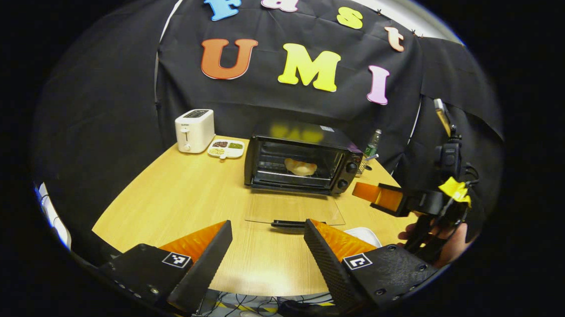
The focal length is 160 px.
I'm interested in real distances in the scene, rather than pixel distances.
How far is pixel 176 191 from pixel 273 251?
30.7 centimetres

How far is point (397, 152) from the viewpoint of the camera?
91.4 centimetres

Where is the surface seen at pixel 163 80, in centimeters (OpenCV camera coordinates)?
(-63.8, -48.1, 58.3)

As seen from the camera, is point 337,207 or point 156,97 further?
point 156,97

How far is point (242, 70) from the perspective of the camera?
0.645 meters

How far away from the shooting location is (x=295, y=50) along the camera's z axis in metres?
0.618

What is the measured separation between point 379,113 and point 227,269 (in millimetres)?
1026

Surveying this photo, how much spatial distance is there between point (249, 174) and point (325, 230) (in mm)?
328

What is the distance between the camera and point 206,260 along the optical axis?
76 mm

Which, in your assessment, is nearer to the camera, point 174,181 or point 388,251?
point 388,251

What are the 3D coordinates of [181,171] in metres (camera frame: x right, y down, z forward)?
(-0.326, 0.049, 0.442)

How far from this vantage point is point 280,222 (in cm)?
31.3

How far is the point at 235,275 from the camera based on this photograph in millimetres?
210

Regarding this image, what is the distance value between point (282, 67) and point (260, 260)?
2.749 ft

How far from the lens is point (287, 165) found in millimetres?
470

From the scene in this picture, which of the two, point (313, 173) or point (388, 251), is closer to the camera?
point (388, 251)

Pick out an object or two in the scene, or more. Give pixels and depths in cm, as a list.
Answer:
- toaster (194,131): 49.9 cm

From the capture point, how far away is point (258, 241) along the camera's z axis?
0.297 meters
